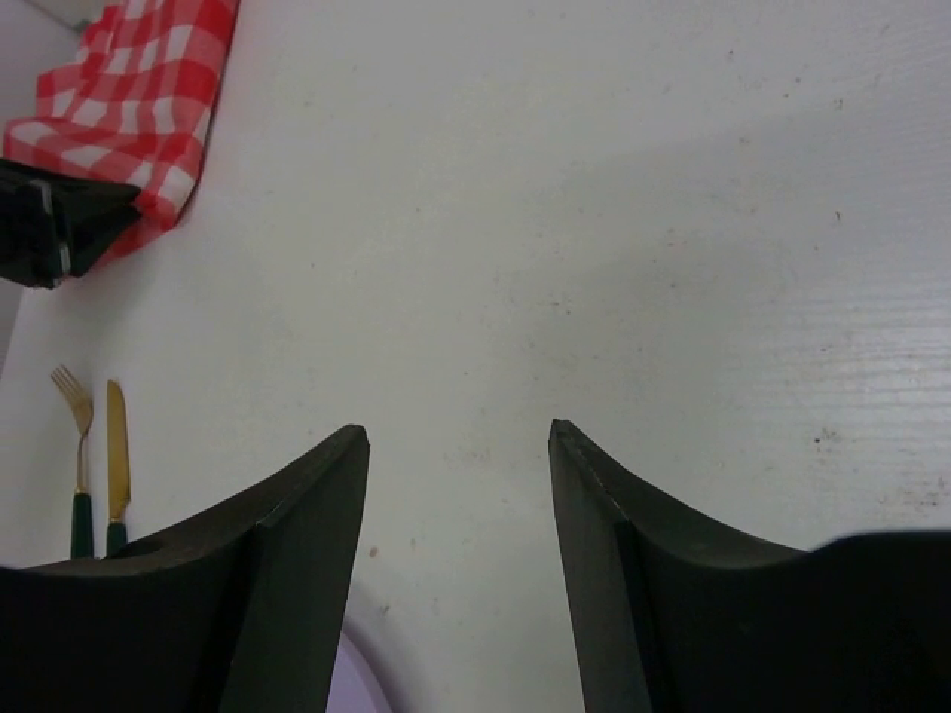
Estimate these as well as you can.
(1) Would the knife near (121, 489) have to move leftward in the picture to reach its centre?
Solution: no
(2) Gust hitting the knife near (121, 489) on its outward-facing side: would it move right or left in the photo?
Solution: right
